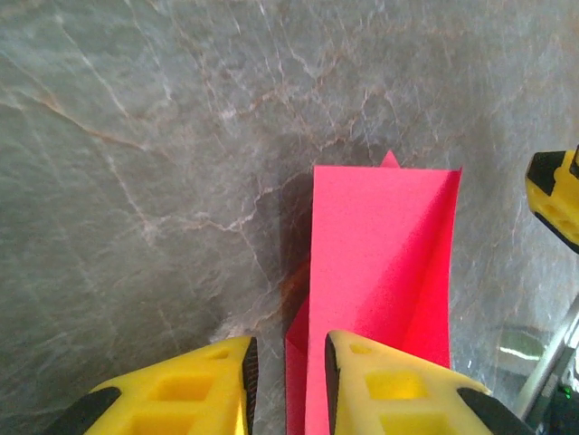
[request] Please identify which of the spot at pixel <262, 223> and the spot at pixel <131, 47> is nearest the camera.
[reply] The spot at pixel <131, 47>.
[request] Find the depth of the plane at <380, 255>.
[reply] ~0.127 metres.
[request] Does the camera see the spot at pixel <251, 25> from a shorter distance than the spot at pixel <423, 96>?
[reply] Yep.
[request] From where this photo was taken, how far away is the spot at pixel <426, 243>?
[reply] ~0.141 metres.
